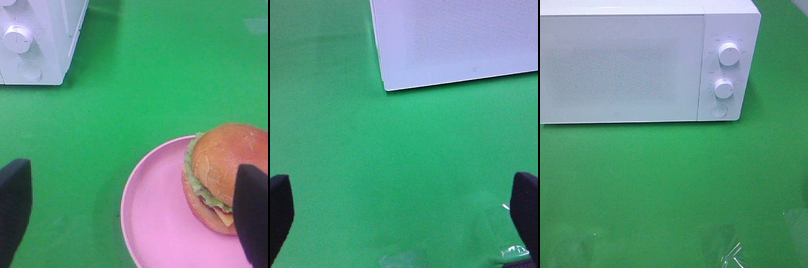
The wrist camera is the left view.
> how far is the pink plate at (157,226) off the gripper centerline, left or right (millimeters)? Tell me briefly.
Probably 27 mm right.
> Please say distance from gripper finger tip until the burger at (220,160). Report lengths in millimeters. Answer in a sentence.
Distance is 239 mm.
> Distance of the pink plate at (157,226) from the lens (millimeters)? Answer in a sentence.
I'd estimate 388 mm.
> In camera terms, does the TCP go up or down to point at the pink plate at (157,226)? Tell me briefly.
Down from the camera's view.
